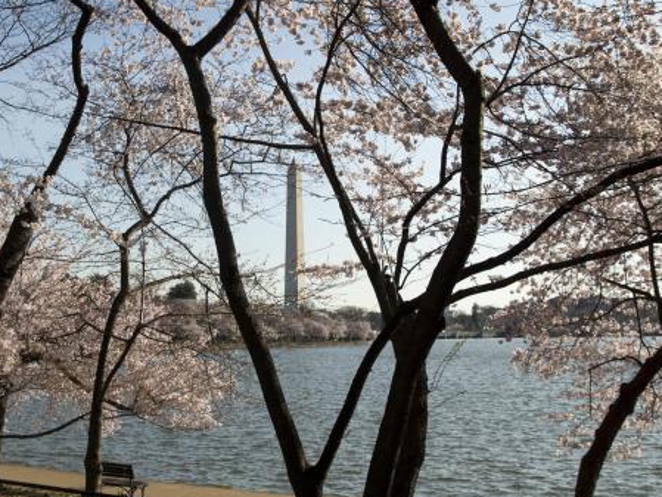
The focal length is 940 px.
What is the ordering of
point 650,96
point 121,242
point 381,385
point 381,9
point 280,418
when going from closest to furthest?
point 280,418 → point 381,9 → point 650,96 → point 121,242 → point 381,385

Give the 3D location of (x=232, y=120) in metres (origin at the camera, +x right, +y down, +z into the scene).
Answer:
(-1.32, -1.70, 12.33)

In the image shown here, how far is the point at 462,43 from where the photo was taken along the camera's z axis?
10098mm

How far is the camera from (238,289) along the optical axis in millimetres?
5177

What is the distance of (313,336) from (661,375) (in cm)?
692

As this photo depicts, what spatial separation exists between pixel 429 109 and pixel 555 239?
5.31m

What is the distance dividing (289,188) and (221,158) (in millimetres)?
1706

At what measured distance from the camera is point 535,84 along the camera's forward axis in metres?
8.82

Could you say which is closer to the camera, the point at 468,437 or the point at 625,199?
the point at 625,199

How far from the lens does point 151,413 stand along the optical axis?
65.7 feet

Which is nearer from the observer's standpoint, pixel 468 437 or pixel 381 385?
pixel 468 437

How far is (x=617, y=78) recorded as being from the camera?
32.9 feet

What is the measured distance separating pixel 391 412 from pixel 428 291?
25.5 inches

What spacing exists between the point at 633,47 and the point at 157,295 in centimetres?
925

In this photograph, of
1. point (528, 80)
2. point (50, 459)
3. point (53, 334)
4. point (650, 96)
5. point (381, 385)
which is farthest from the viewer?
point (381, 385)

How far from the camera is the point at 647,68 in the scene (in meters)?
10.9

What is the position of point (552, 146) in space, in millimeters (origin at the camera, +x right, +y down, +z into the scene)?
(1854, -866, 8136)

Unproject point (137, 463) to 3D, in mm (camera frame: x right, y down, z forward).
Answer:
(-5784, 6420, 27787)

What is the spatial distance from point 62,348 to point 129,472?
3422 millimetres

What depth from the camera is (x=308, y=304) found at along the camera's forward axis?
16.1m

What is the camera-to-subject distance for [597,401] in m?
19.2

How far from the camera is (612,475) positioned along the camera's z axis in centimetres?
2593

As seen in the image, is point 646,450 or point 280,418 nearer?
point 280,418
